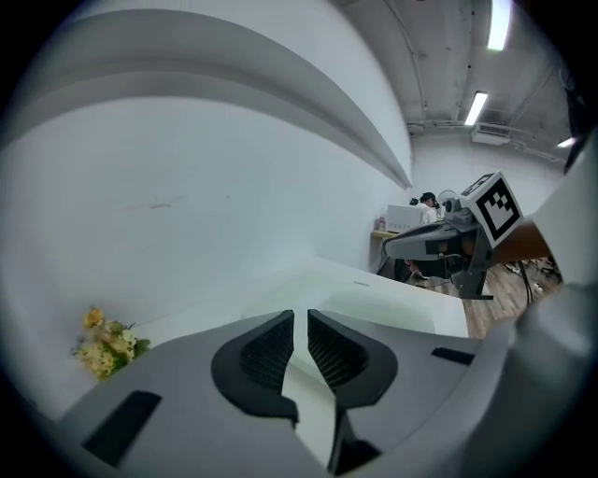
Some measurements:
### How far apart, point to point, are the point at (x=355, y=339) and the point at (x=280, y=188) in centimeters?
Roughly 49.6 cm in a straight line.

### Checking: how far is the point at (x=423, y=280) from my camera right now in centimeters?
The camera is 156.7 cm from the point at (x=423, y=280).

### More than 50 cm between the camera and the point at (x=310, y=194)? Yes or no?
Yes.

### How far from the camera would you say the point at (x=193, y=255) is in centimeters?
Roughly 32.6 cm from the viewpoint.

### the point at (x=355, y=339) further than 3.2 cm from cam
Yes or no?
Yes.

